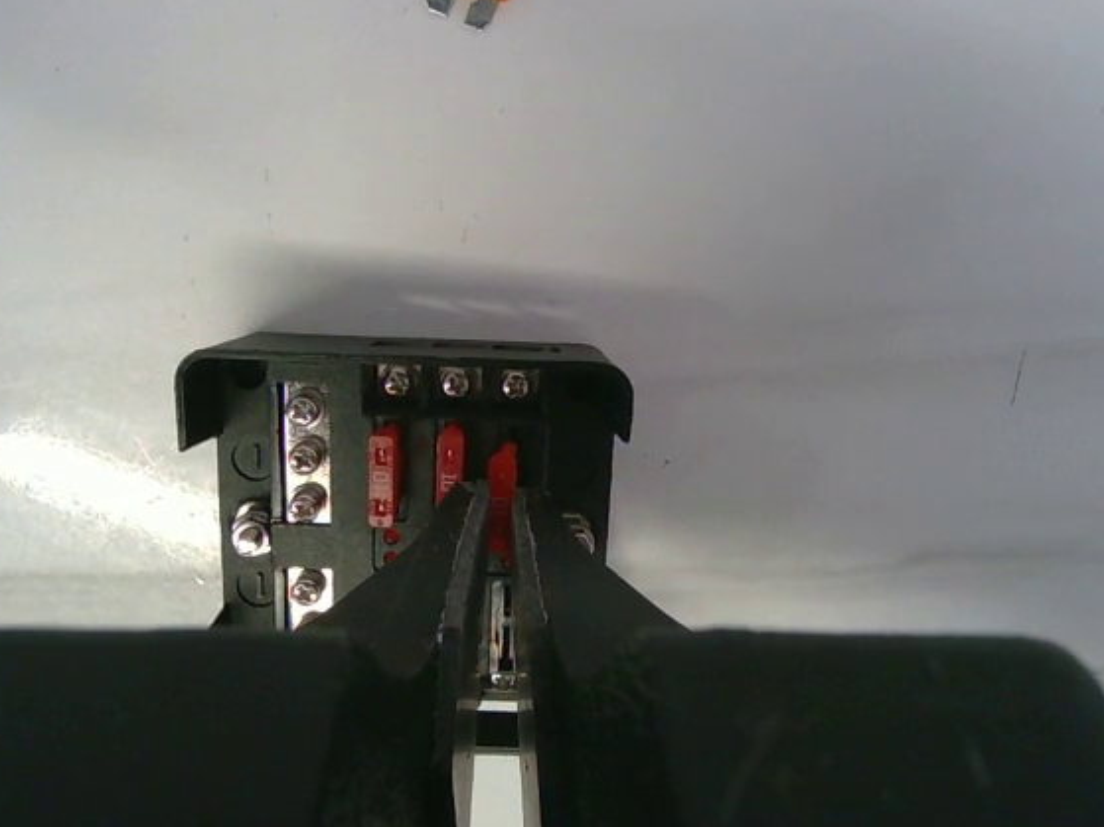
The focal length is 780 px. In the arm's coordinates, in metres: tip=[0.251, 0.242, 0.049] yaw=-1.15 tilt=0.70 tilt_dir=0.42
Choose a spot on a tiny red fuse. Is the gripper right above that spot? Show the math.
Tiny red fuse: pixel (504, 460)
Spot straight below the gripper: (490, 455)
Offset right in the picture: about 0.004 m
Offset up in the picture: about 0.006 m
Picture right, in the arm's axes = (cos(yaw), sin(yaw)) = (cos(-1.15), sin(-1.15)) = (0.408, -0.913)
Picture up, in the arm's axes = (-sin(yaw), cos(yaw)) = (0.913, 0.408)
Move = offset right * picture right + offset up * picture up = 0.004 * (0.408, -0.913) + 0.006 * (0.913, 0.408) = (0.007, -0.001) m
Target = tip + move = (0.251, 0.242) + (0.007, -0.001) = (0.258, 0.241) m
Length of the move = sqrt(0.007^2 + (-0.001)^2) = 0.007 m
Lined up (within 0.02 m)? 0.007 < 0.02, so yes
